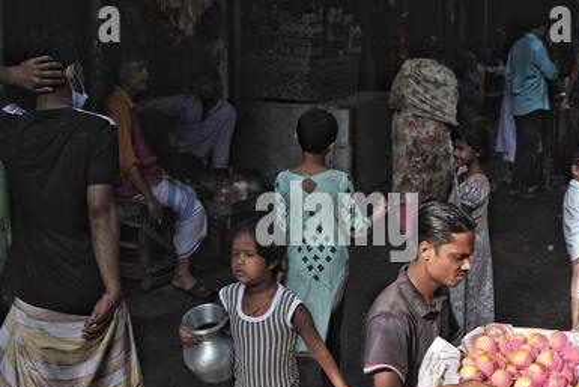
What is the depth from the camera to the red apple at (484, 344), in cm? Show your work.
Opposite edges: (474, 341), (496, 350)
Physical size across the line of sight ~ 8.8 cm
Size in pixels = sqrt((496 - 474)**2 + (350 - 341)**2) = 24 px
Focal length ~ 910 px
Distance = focal length * physical size / size in pixels = 910 * 8.8 / 24 = 333.7 cm
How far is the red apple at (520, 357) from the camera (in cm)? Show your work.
Opposite edges: (509, 359), (532, 359)
Physical size across the line of sight ~ 8.7 cm
Size in pixels = 532 - 509 = 23 px
Distance = focal length * physical size / size in pixels = 910 * 8.7 / 23 = 344.2 cm
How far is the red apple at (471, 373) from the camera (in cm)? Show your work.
Opposite edges: (459, 373), (483, 374)
Physical size across the line of sight ~ 8.1 cm
Size in pixels = sqrt((483 - 459)**2 + (374 - 373)**2) = 24 px
Distance = focal length * physical size / size in pixels = 910 * 8.1 / 24 = 307.1 cm
